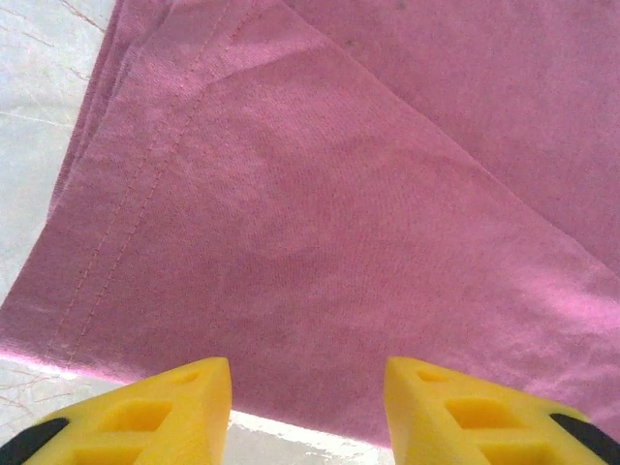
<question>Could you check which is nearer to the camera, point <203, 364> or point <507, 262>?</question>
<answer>point <203, 364></answer>
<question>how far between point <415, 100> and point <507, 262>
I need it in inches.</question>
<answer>3.2 in</answer>
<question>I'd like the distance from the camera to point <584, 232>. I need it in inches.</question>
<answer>6.9 in</answer>
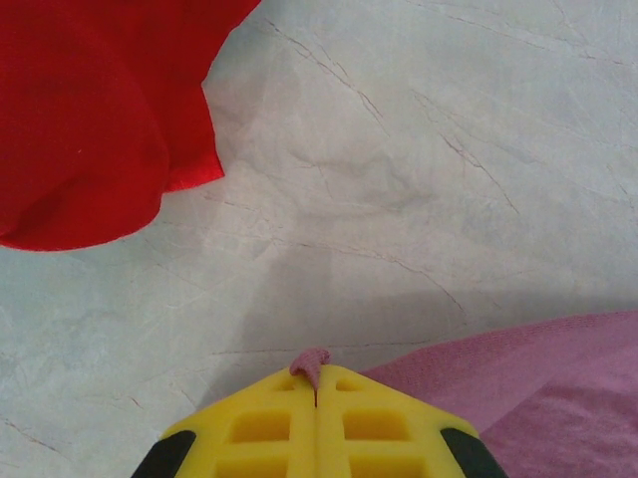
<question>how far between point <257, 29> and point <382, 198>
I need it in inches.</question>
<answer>4.0 in</answer>
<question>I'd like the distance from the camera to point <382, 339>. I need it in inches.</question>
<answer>7.1 in</answer>
